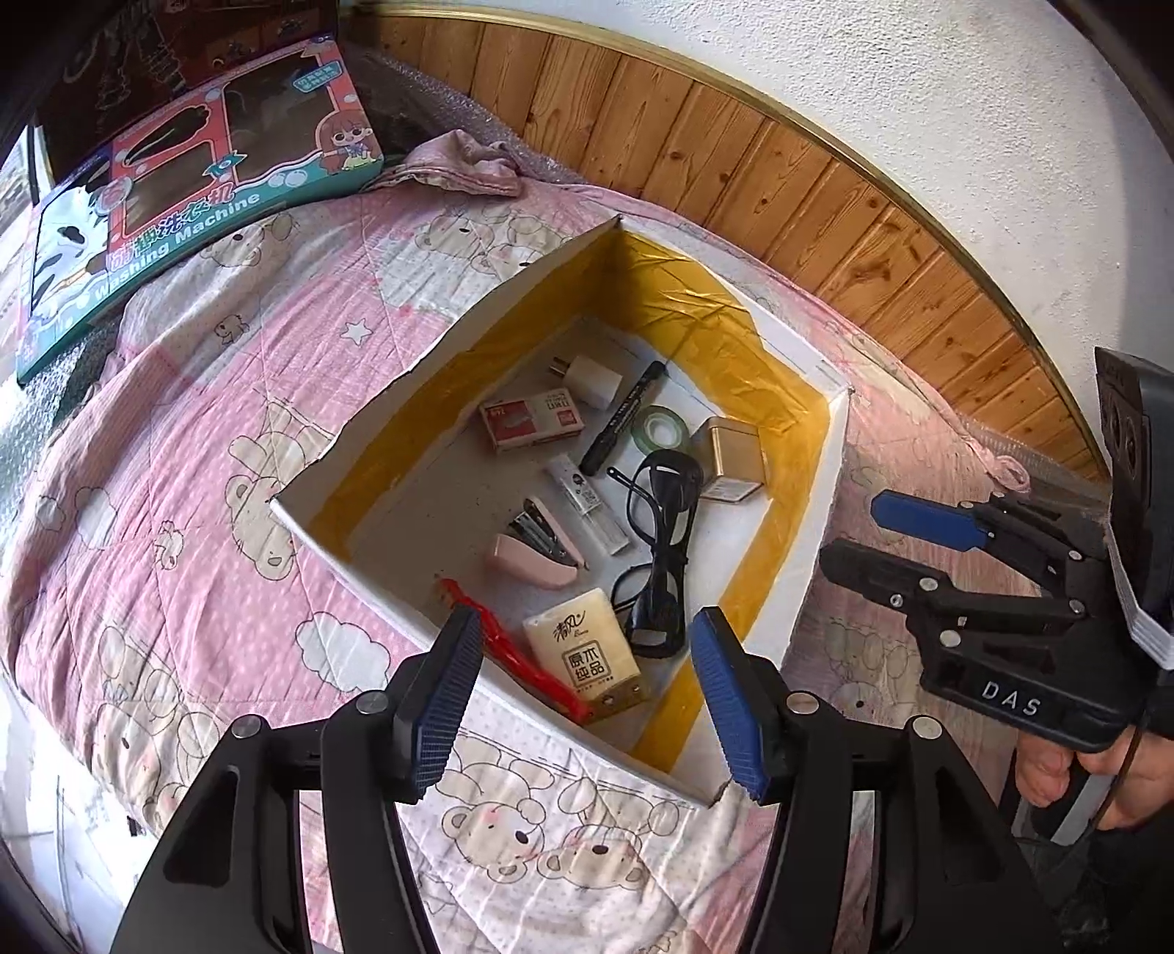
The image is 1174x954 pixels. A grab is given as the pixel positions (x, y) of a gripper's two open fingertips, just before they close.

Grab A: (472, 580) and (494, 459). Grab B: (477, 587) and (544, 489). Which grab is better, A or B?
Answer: B

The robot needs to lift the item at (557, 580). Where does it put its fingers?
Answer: [[506, 595], [555, 505]]

